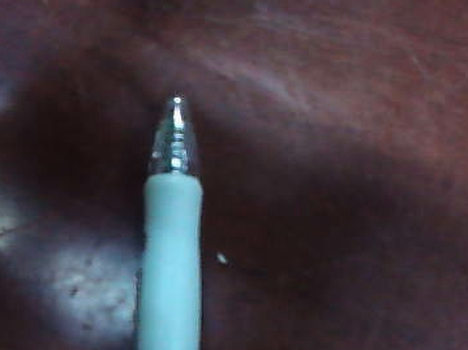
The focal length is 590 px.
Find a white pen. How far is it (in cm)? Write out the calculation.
Position in the image: (171, 275)
Endpoints: (137, 321), (199, 324)
Apparent span = sqrt((199 - 137)^2 + (324 - 321)^2) = 62 px
True span: about 1.1 cm
Distance from the camera = focal length * true span / apparent span = 590 * 1.1 / 62 = 10.5 cm
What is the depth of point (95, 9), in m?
0.121
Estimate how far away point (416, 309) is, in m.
0.110
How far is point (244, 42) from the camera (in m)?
0.120
